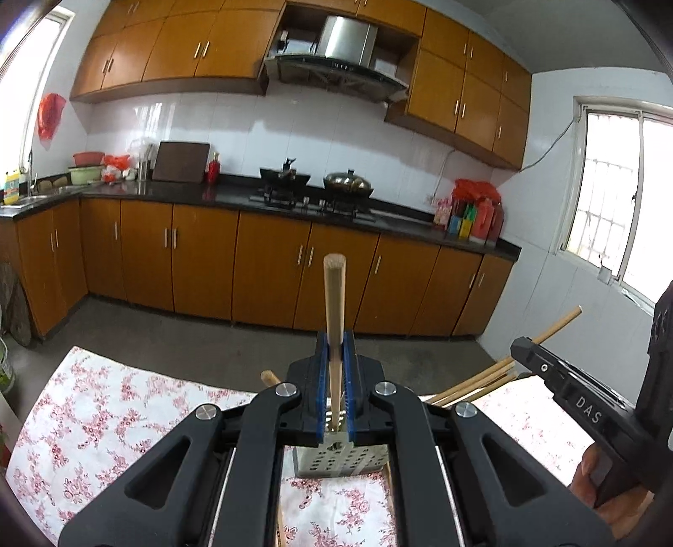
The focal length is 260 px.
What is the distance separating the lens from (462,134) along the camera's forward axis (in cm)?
143.5

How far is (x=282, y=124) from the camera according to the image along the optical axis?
1575 millimetres

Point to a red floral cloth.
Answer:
(105, 403)

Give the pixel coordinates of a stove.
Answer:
[311,197]

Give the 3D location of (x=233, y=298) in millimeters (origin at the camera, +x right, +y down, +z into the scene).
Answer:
(-589, 146, 1413)

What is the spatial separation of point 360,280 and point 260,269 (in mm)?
569

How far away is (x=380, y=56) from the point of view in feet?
4.74

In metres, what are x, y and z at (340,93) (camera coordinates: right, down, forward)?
(0.031, -1.295, 1.546)

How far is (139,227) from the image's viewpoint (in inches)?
44.50

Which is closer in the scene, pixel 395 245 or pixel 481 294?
pixel 395 245

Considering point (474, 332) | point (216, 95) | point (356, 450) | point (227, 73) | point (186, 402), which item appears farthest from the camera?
point (474, 332)

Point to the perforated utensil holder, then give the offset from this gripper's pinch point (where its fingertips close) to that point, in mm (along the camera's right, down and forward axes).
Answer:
(340, 460), offset (6, 195, 129)

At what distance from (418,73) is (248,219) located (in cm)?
139.6

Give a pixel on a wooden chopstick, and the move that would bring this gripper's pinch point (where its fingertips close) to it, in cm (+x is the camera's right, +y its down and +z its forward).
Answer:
[334,312], offset (0.0, -2.0, -3.0)

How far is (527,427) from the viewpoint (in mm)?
390

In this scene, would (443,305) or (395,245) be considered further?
(443,305)

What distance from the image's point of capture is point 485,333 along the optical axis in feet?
6.18

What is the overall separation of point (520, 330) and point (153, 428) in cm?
208.4

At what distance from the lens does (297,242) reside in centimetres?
134.7

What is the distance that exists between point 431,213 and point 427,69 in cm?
115.9

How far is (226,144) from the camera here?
155.1 cm
